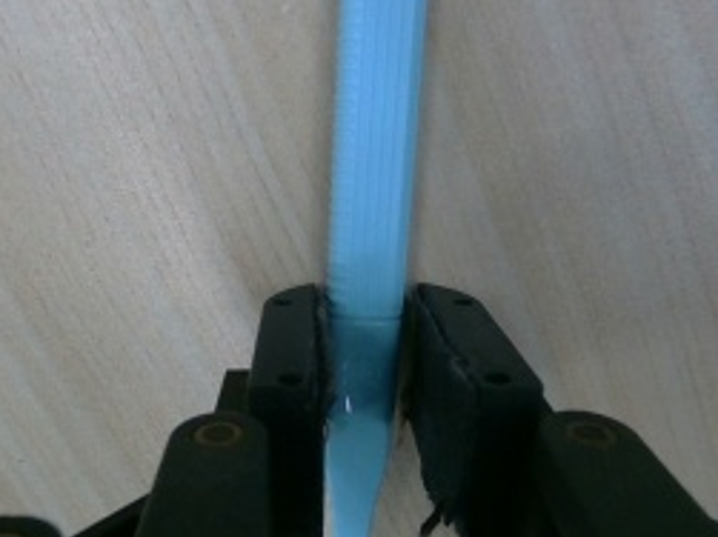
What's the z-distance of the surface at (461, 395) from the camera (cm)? ~7.3 cm.
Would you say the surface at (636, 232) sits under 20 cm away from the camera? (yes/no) Yes.
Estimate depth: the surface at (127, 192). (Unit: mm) ~102 mm.
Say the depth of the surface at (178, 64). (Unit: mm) ~98 mm.
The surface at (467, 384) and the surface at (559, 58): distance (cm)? ~5.7 cm.
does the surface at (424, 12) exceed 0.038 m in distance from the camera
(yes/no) Yes.
